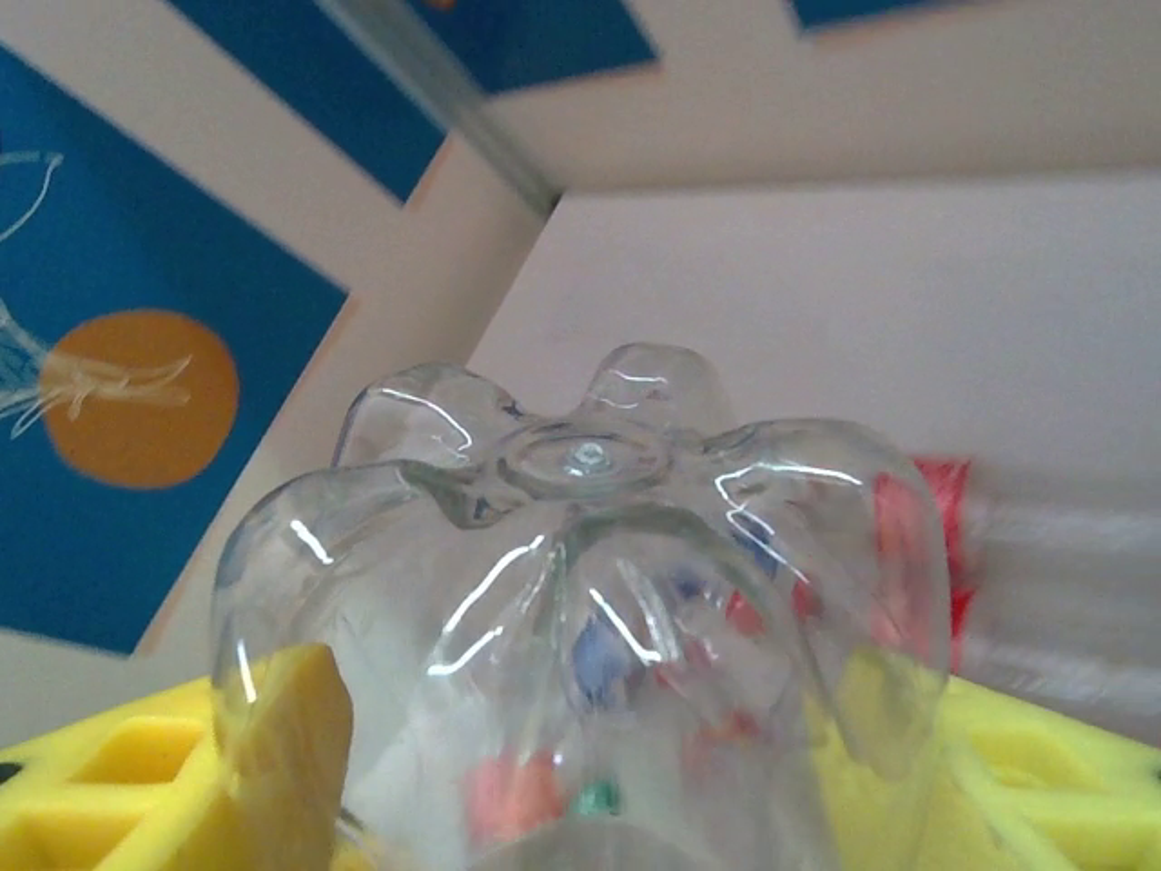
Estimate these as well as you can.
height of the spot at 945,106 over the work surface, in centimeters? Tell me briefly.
Measured up from the work surface, the spot at 945,106 is at 5.6 cm.

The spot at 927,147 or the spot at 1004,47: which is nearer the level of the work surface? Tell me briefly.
The one that's lower is the spot at 927,147.

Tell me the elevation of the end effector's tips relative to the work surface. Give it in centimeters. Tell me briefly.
To bring its tips level with the work surface, the hand must descend 34.9 cm.

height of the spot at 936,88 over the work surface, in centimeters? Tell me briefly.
The spot at 936,88 is 7.1 cm above the work surface.

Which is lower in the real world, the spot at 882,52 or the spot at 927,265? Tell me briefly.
Of the spot at 882,52 and the spot at 927,265, the spot at 927,265 is lower.

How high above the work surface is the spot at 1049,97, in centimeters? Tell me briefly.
Relative to the work surface, the height of the spot at 1049,97 is 5.5 cm.

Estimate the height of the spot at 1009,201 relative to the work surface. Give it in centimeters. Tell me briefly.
Measured up from the work surface, the spot at 1009,201 is at 0.0 cm.

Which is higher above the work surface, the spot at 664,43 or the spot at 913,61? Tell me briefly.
The one that's higher is the spot at 664,43.

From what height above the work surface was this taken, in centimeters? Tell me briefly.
The camera is 42.9 cm above the work surface.

